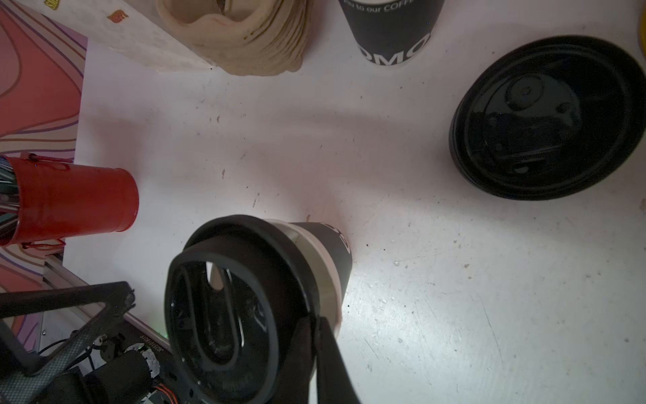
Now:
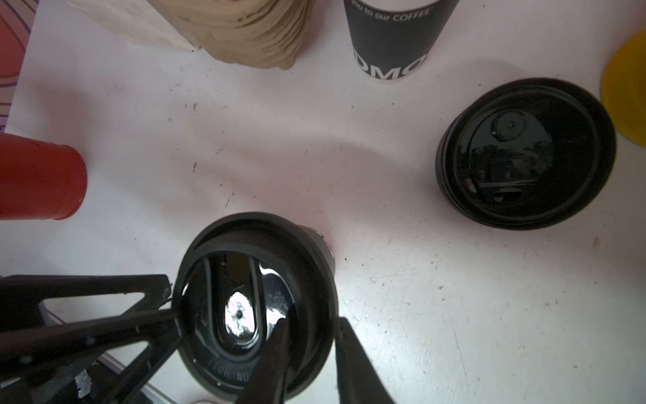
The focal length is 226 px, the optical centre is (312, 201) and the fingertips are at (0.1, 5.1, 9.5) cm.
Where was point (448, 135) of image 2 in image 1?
[458, 112]
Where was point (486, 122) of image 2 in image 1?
[498, 92]
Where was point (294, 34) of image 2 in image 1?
[296, 39]
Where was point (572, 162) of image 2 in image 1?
[601, 120]
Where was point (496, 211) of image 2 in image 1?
[519, 183]
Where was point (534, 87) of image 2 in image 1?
[548, 48]
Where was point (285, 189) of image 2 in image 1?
[304, 185]
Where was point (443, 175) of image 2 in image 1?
[456, 154]
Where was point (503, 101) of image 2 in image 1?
[514, 67]
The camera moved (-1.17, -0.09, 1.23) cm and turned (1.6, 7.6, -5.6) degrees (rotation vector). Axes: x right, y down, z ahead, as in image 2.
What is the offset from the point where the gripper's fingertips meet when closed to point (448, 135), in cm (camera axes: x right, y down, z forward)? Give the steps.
Match in image 1: (458, 112)
Lens distortion: small
Without the rotation = (458, 112) rotated by (-1.6, -7.6, 5.6) degrees = (424, 137)
Disparity in x = 424 - 448 = -24 px
Pixels from centre = 424 - 312 = 112 px
Depth = (focal length · move right - pixels from centre · move ahead) / disparity = (226 · (-1.17) - 112 · 1.23) / (-24) = (-264.42 - 137.76) / (-24) = -402.18 / (-24) = 16.8 cm
Right of the camera ≈ 10.2 cm
Down from the camera ≈ -4.6 cm
Offset = (right, down, depth) - fingertips = (10.2, -4.6, 16.8) - (0.1, 5.1, 9.5) = (10.1, -9.7, 7.3) cm
Would closing now pinch that exact spot? no
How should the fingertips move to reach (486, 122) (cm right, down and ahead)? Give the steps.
Match in image 1: (498, 92)
Lens distortion: small
Without the rotation = (498, 92) rotated by (-1.6, -7.6, 5.6) degrees = (459, 125)
Disparity in x = 459 - 486 = -27 px
Pixels from centre = 459 - 312 = 147 px
Depth = (focal length · move right - pixels from centre · move ahead) / disparity = (226 · (-1.17) - 147 · 1.23) / (-27) = (-264.42 - 180.81) / (-27) = -445.23 / (-27) = 16.5 cm
Right of the camera ≈ 12.8 cm
Down from the camera ≈ -5.4 cm
Offset = (right, down, depth) - fingertips = (12.8, -5.4, 16.5) - (0.1, 5.1, 9.5) = (12.7, -10.5, 7.0) cm
Would closing now pinch that exact spot? no
